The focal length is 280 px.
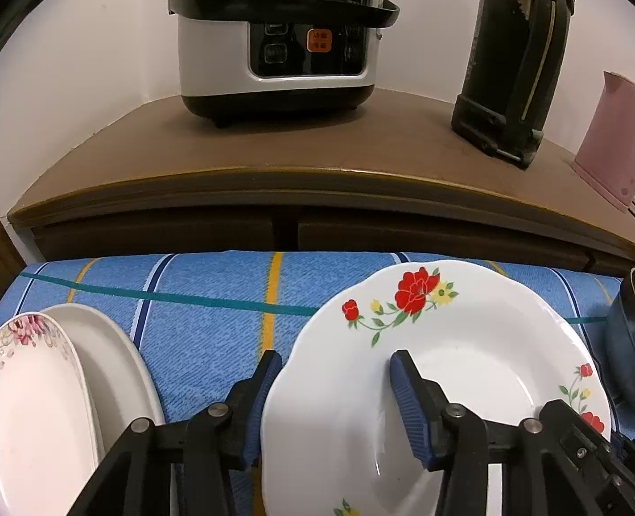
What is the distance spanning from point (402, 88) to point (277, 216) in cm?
43.6

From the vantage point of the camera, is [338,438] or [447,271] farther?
[447,271]

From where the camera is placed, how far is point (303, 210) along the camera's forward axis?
19.5cm

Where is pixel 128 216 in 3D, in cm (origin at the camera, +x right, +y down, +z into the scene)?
(-15.9, -3.9, 19.0)

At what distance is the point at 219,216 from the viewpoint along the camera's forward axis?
7.68 inches

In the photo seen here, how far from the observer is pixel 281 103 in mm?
202

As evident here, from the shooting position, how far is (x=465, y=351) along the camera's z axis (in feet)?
0.407

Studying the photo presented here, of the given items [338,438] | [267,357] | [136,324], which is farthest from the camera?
[136,324]

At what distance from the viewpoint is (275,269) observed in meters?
0.161

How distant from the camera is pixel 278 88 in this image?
0.185 m

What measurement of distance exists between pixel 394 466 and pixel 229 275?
0.133 meters

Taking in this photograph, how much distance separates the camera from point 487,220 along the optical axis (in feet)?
0.591

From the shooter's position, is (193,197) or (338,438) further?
(193,197)

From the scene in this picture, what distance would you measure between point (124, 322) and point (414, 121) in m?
0.333

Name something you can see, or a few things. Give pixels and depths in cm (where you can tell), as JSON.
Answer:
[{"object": "floral plate", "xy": [456, 380], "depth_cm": 11.5}, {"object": "stacked plates", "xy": [64, 402]}, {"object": "wooden shelf", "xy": [331, 157], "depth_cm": 18.0}]

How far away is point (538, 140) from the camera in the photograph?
202mm

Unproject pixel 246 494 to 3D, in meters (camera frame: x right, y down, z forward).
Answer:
(-0.031, 0.093, 0.077)

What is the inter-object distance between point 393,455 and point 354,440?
1.9 centimetres
